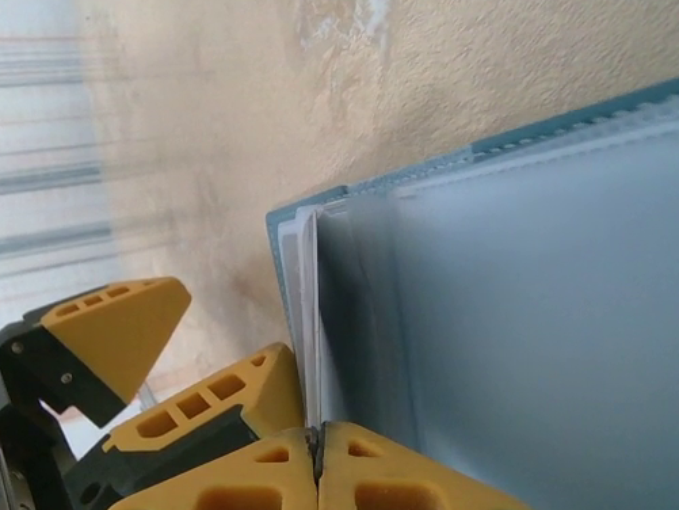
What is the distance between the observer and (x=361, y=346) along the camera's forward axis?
0.132 m

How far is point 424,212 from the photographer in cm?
10.6

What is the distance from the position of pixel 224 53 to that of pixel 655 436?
0.173 metres

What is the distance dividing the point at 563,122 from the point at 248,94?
123 millimetres

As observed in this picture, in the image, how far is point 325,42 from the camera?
0.428 feet

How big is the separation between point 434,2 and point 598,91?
0.037 metres

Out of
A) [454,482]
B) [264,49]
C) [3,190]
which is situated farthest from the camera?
[3,190]

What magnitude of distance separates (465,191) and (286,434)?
2.04 inches

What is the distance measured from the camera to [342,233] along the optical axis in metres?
0.131

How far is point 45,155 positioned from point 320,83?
22.86 inches

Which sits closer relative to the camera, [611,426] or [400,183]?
[611,426]

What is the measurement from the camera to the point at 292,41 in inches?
5.71

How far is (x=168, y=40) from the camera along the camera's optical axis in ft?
0.809

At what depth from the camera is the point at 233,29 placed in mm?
178

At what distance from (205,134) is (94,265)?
501mm

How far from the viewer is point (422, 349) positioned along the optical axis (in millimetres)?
114

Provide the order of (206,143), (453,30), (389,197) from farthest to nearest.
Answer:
(206,143) → (389,197) → (453,30)

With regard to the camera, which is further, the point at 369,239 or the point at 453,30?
the point at 369,239

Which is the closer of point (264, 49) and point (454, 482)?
point (454, 482)

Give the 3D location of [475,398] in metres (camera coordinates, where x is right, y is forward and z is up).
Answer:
(0.026, 0.104, -0.028)

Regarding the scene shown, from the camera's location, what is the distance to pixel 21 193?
59.9 cm

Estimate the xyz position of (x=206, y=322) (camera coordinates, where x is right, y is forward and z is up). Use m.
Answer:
(-0.074, 0.293, -0.037)

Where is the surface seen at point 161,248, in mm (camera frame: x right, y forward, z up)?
(-122, 362, 4)
